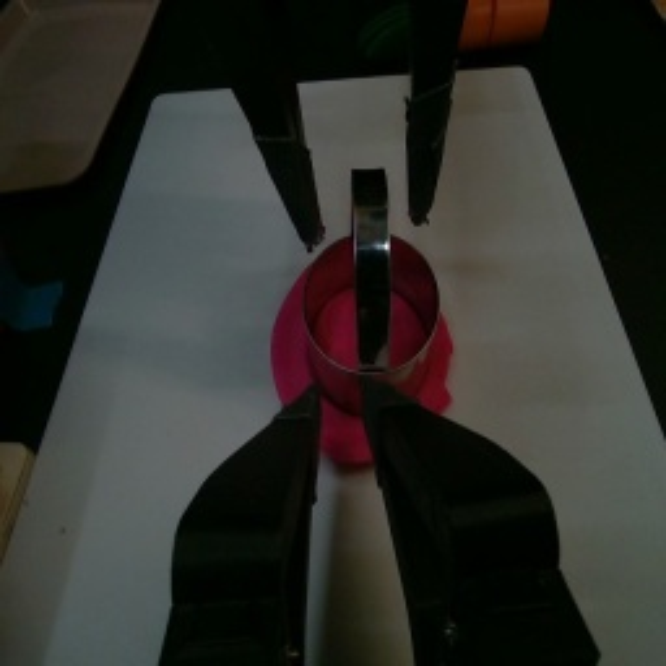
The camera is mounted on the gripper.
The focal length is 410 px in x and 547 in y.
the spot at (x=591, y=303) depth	20.6 cm.
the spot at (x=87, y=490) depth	17.9 cm.
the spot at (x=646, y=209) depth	23.3 cm.
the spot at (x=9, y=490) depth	17.2 cm.
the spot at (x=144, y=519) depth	17.3 cm.
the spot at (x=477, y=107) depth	27.6 cm.
